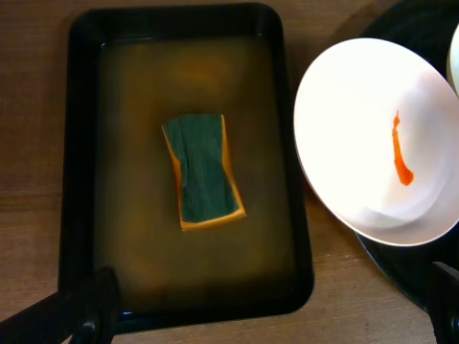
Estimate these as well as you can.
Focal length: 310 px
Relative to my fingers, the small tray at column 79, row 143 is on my left.
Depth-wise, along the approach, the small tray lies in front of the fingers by 7.1in.
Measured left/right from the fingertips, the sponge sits 2.4in left.
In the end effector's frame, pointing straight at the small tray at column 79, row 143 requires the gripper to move down.
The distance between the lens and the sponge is 10.3in.
